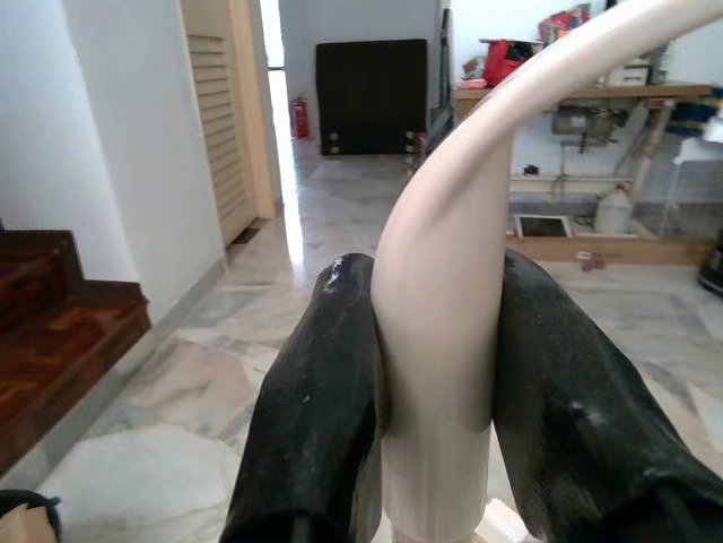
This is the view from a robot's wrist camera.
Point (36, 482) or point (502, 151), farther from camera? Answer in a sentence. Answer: From the camera's viewpoint, the farther of point (36, 482) and point (502, 151) is point (36, 482).
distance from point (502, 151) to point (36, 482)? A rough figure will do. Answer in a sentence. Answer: Going straight from point (502, 151) to point (36, 482) covers 51 inches.
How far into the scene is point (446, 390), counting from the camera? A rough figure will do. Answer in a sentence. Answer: The z-distance from the camera to point (446, 390) is 3 inches.
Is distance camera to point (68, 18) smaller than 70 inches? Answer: yes
